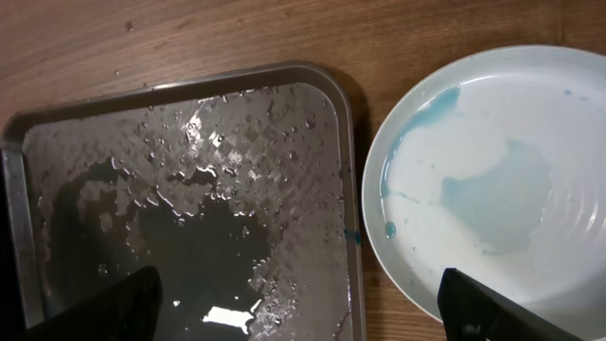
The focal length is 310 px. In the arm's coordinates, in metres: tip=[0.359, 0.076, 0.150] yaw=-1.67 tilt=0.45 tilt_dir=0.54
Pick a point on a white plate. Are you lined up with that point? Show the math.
White plate: pixel (489, 179)
Going straight down, the gripper lands at: (355, 200)
Offset right in the picture: about 0.093 m
Offset up in the picture: about 0.020 m
Picture right, in the arm's axes = (cos(yaw), sin(yaw)) = (cos(-1.67), sin(-1.67)) = (-0.099, -0.995)
Picture up, in the arm's axes = (-sin(yaw), cos(yaw)) = (0.995, -0.099)
Move = offset right * picture right + offset up * picture up = 0.093 * (-0.099, -0.995) + 0.020 * (0.995, -0.099) = (0.011, -0.095) m
Goal = tip + move = (0.359, 0.076) + (0.011, -0.095) = (0.370, -0.019) m
Length of the move = sqrt(0.011^2 + (-0.095)^2) = 0.096 m
Lined up (within 0.02 m)? 0.096 >= 0.02, so no
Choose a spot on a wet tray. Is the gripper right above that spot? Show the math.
Wet tray: pixel (186, 176)
Going straight down, the gripper lands at: (355, 200)
Offset right in the picture: about -0.161 m
Offset up in the picture: about 0.013 m
Picture right, in the arm's axes = (cos(yaw), sin(yaw)) = (cos(-1.67), sin(-1.67)) = (-0.099, -0.995)
Picture up, in the arm's axes = (-sin(yaw), cos(yaw)) = (0.995, -0.099)
Move = offset right * picture right + offset up * picture up = -0.161 * (-0.099, -0.995) + 0.013 * (0.995, -0.099) = (0.029, 0.159) m
Goal = tip + move = (0.359, 0.076) + (0.029, 0.159) = (0.388, 0.235) m
Length of the move = sqrt(0.029^2 + 0.159^2) = 0.162 m
Lined up (within 0.02 m)? 0.162 >= 0.02, so no
